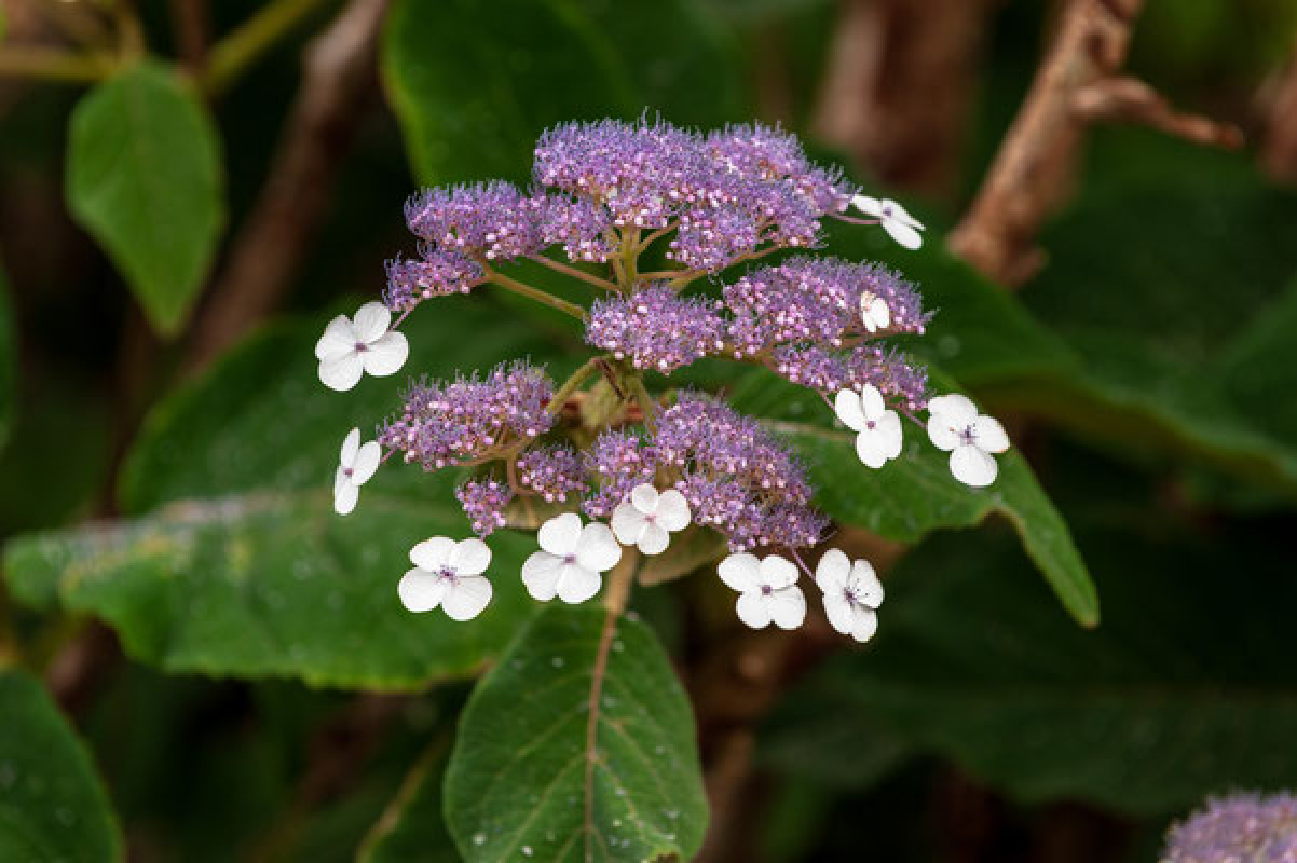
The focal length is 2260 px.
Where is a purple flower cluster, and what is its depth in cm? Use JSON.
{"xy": [471, 417], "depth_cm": 61.6}
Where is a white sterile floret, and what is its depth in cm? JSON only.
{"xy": [570, 559], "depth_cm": 59.3}
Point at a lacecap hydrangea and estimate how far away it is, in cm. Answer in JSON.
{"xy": [633, 329], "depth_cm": 61.2}
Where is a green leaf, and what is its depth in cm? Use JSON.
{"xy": [922, 488], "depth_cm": 69.2}
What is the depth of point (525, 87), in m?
0.87
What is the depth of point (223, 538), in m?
0.94
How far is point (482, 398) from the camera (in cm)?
61.8
